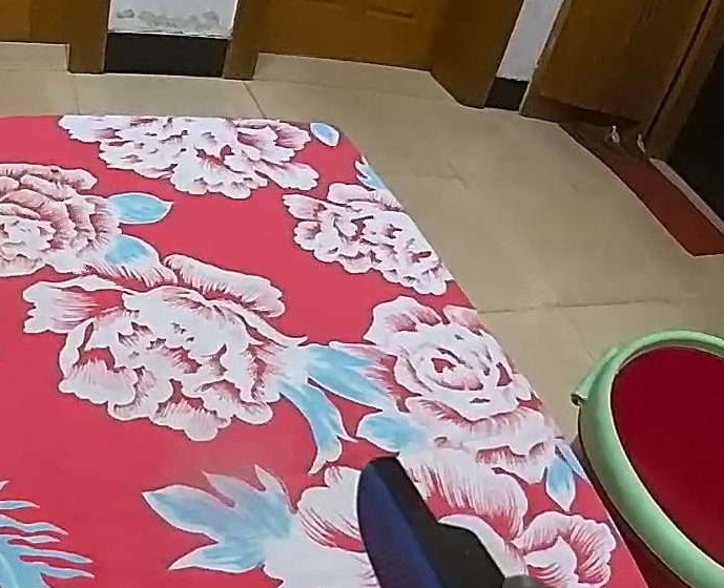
the desk located at 192,422 z distance from camera (m) = 0.271
nearest to cam (point 587,1|point 130,356) = point 130,356
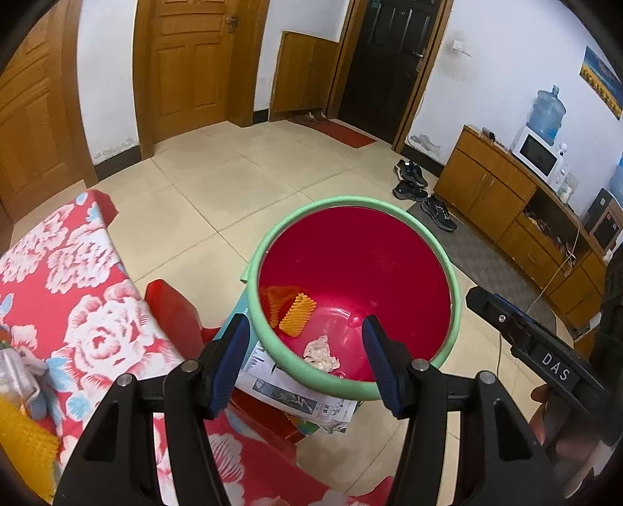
the crumpled white paper wad located at 321,353 z distance from camera (m) = 0.392
nearest to cam (point 177,314|point 133,141) = point 177,314
